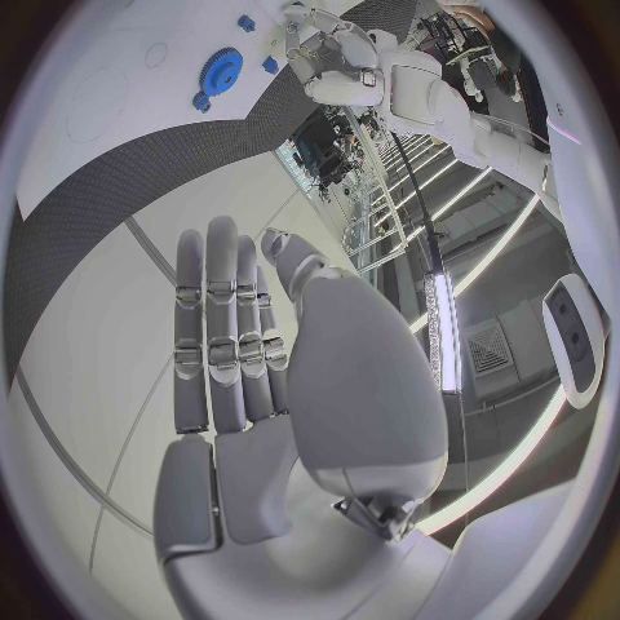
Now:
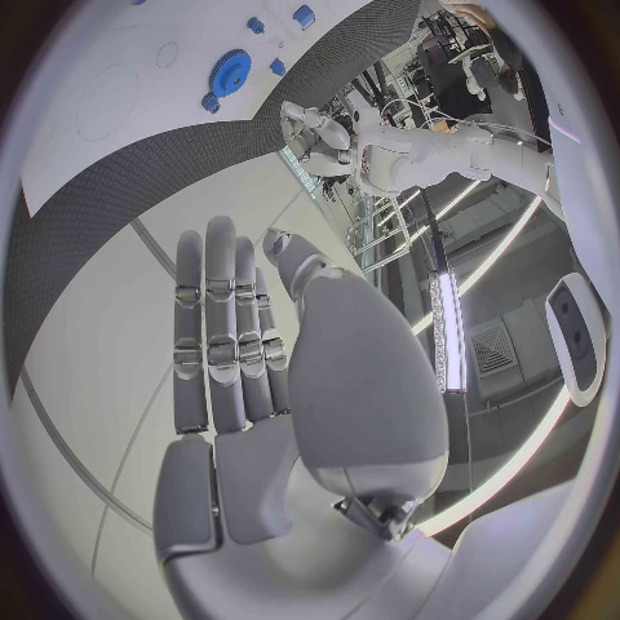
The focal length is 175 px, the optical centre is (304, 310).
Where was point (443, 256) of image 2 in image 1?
[439, 257]
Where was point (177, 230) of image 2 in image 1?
[172, 229]
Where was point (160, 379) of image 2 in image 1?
[156, 377]
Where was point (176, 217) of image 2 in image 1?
[171, 216]
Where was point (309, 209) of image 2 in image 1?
[305, 209]
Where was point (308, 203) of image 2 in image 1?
[304, 203]
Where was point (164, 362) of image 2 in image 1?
[160, 360]
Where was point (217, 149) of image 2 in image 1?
[210, 148]
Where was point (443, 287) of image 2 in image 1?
[438, 287]
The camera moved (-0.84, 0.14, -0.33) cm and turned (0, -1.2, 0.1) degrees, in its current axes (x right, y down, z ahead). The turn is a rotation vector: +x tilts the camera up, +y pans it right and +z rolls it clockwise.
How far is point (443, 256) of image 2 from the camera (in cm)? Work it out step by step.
In image 1: (439, 257)
Lens distortion: too large to triangulate
Estimated depth ≈ 56.7 cm
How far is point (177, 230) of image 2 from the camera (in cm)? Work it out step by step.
In image 1: (172, 229)
Lens distortion: too large to triangulate
Estimated depth ≈ 86.2 cm
